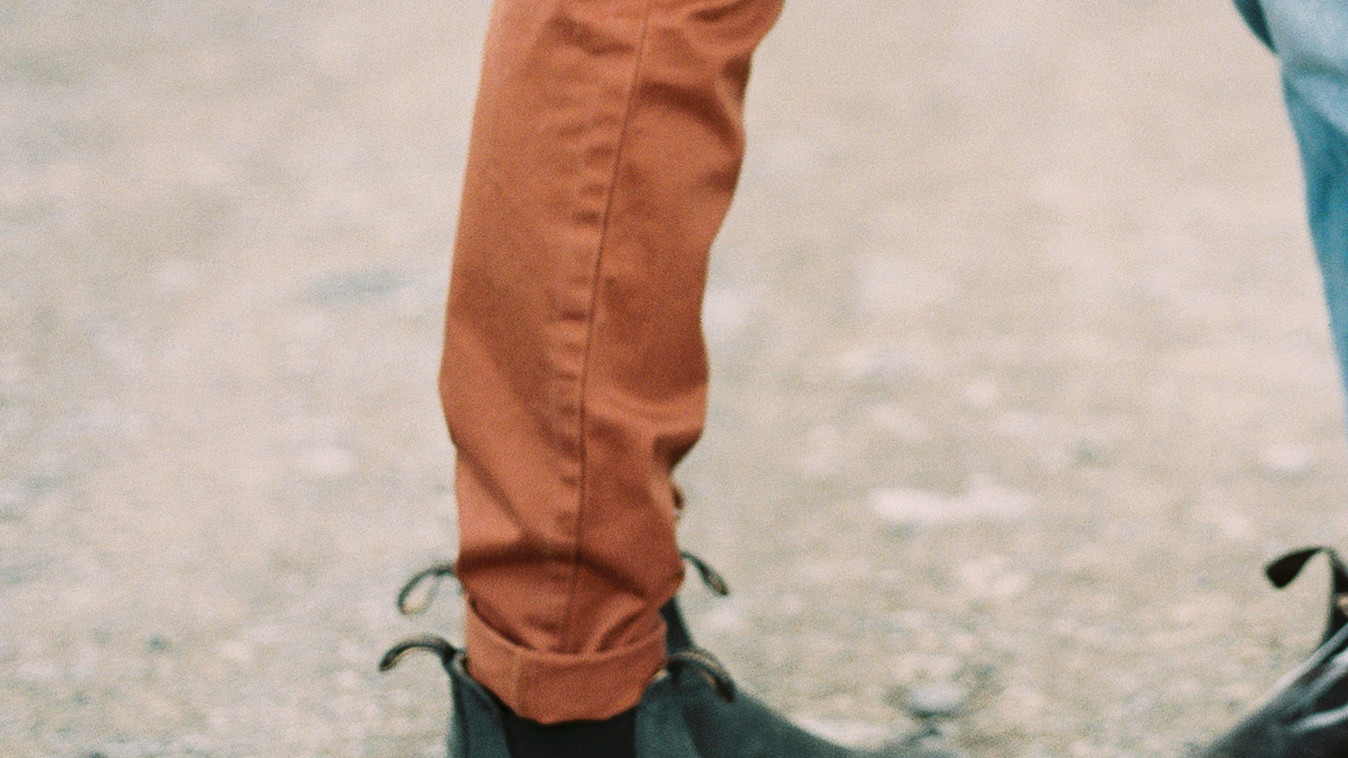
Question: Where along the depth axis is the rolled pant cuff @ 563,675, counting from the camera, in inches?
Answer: Around 75.4 in.

